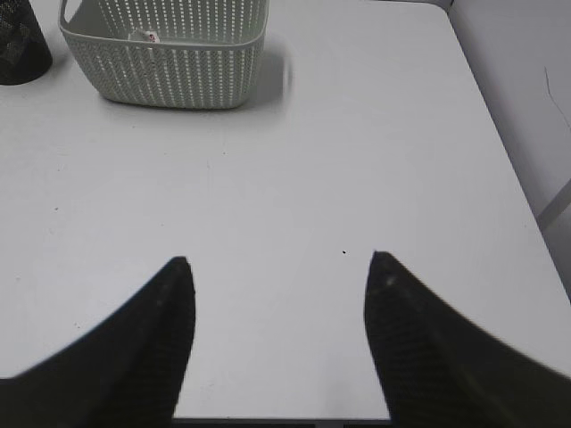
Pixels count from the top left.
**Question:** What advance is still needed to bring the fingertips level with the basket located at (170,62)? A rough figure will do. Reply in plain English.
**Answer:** 347 millimeters ahead.

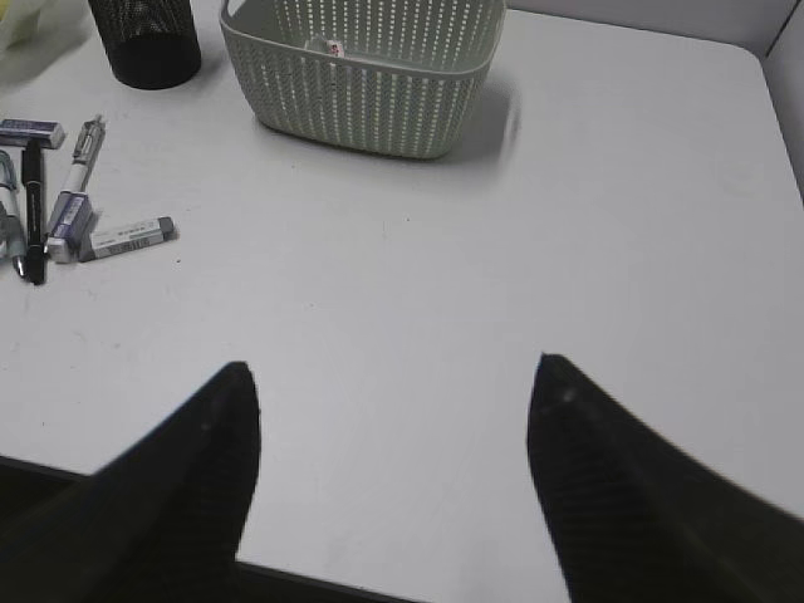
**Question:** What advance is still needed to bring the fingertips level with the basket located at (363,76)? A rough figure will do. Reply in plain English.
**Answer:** 358 millimeters ahead.

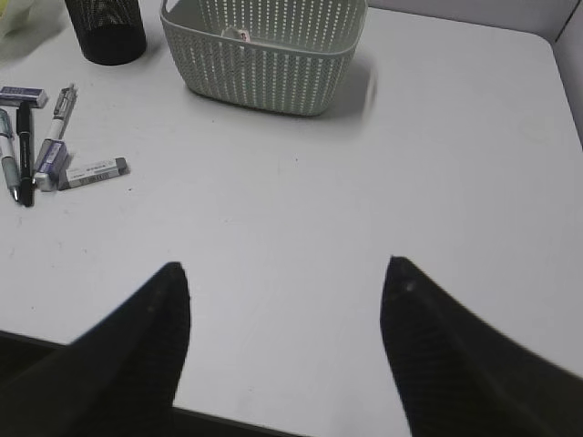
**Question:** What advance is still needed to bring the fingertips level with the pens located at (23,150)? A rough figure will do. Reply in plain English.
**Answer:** 329 millimeters ahead.

